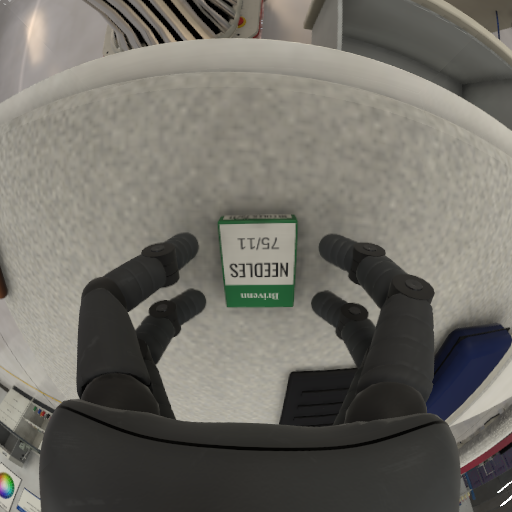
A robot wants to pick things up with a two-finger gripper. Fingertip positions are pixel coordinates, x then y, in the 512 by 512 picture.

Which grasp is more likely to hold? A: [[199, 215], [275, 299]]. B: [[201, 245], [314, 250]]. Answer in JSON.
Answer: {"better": "B", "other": "finger_hits_object"}

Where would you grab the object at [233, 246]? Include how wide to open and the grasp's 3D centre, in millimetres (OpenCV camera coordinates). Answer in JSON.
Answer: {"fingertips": [[205, 260], [311, 259]], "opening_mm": 68, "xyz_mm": [1, 3, 151]}

